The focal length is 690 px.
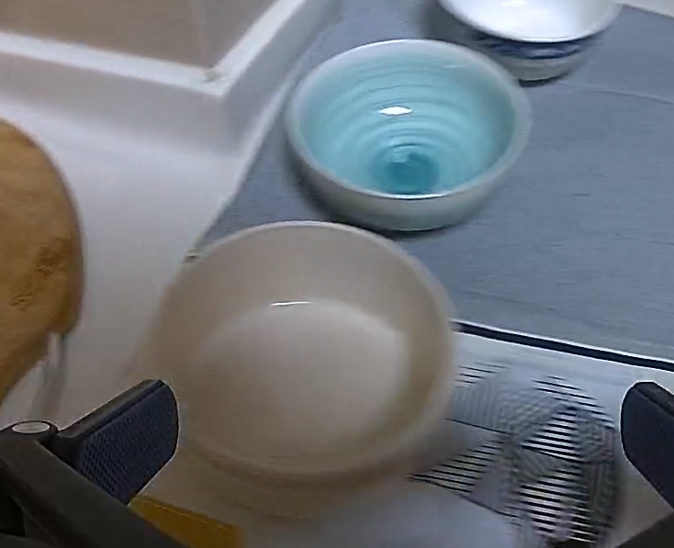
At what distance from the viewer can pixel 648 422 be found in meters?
0.119

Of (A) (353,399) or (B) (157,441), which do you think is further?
(A) (353,399)

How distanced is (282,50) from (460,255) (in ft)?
0.636

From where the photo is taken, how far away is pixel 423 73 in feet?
1.380

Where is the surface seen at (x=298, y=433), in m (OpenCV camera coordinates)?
(-0.019, 0.077, 0.327)

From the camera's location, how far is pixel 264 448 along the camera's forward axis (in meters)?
0.321

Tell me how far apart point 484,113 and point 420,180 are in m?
0.058

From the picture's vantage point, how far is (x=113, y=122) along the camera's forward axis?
448 mm

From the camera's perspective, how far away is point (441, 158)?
41.9cm

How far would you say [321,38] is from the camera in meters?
0.493

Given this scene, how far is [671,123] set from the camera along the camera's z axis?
1.410ft

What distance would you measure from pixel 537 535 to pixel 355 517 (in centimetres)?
8.2

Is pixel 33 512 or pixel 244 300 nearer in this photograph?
pixel 33 512

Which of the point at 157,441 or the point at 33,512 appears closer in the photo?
the point at 33,512

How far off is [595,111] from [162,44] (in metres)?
0.289

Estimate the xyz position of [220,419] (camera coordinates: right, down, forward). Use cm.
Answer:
(-5.8, 7.1, 33.1)

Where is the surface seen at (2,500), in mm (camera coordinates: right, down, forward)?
(-49, 33, 87)

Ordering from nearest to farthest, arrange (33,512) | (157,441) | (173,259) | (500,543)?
(33,512)
(157,441)
(500,543)
(173,259)

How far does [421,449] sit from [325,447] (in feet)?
0.147

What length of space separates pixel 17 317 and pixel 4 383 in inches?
1.57

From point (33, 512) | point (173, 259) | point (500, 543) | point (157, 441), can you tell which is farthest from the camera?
point (173, 259)

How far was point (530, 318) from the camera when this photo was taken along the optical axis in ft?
1.158

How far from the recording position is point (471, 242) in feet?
1.259
